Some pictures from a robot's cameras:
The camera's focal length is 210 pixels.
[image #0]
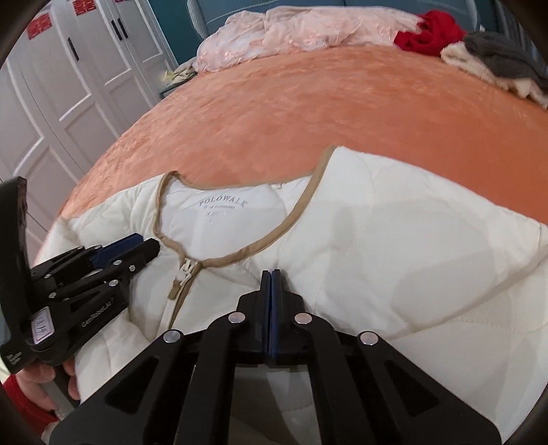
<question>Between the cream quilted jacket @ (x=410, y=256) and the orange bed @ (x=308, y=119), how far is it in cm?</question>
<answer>~18.7 cm</answer>
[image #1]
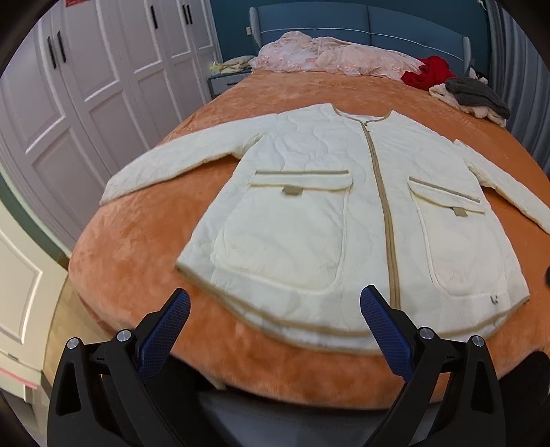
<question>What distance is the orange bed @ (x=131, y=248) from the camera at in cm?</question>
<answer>~29.3 cm</answer>
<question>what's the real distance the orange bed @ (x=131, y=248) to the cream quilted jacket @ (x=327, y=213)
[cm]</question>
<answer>~31.1 cm</answer>
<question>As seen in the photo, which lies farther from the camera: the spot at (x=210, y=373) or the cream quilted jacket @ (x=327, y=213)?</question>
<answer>the cream quilted jacket @ (x=327, y=213)</answer>
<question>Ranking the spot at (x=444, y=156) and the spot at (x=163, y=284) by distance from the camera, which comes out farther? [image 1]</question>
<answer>the spot at (x=444, y=156)</answer>
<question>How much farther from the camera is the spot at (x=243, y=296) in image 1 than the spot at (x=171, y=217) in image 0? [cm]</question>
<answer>4.5 cm</answer>
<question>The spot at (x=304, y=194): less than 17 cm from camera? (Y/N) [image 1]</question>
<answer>N</answer>
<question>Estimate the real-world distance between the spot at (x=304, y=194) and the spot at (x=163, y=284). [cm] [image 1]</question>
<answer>~23.1 cm</answer>
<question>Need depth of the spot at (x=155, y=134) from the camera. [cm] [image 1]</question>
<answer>~112.9 cm</answer>
